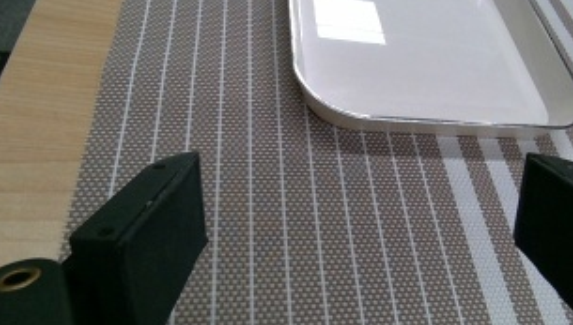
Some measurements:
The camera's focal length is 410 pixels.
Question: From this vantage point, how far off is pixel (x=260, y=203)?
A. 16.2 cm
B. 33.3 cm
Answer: A

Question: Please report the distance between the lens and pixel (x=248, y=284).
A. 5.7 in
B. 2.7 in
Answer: A

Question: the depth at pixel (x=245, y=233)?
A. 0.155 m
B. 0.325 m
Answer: A

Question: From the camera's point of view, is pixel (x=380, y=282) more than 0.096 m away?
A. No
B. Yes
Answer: B

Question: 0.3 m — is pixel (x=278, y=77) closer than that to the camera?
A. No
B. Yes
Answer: B

